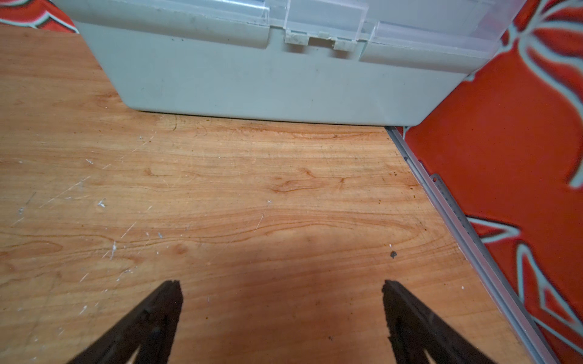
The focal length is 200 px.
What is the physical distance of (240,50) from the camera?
18.7 cm

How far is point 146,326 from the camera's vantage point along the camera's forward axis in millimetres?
71

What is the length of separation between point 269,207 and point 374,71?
17.6cm

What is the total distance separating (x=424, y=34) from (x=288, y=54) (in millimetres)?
135

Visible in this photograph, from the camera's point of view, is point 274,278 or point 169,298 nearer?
point 169,298

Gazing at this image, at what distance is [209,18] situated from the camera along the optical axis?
6.27 inches

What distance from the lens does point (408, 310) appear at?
0.074 meters

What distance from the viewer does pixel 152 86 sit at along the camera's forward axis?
0.208 m

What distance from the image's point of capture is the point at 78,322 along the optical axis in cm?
12.6

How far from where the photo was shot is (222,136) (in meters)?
0.242

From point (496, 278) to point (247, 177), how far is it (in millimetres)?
276

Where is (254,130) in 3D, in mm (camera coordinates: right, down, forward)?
(-39, -56, 258)

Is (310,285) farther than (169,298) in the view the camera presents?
Yes

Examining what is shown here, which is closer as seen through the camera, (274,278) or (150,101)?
(274,278)

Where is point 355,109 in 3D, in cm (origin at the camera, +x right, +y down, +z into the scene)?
(9.1, -8.3, 26.6)

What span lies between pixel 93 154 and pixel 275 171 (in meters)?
0.179

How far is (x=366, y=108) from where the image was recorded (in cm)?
26.7

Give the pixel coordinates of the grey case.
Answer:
(268, 79)
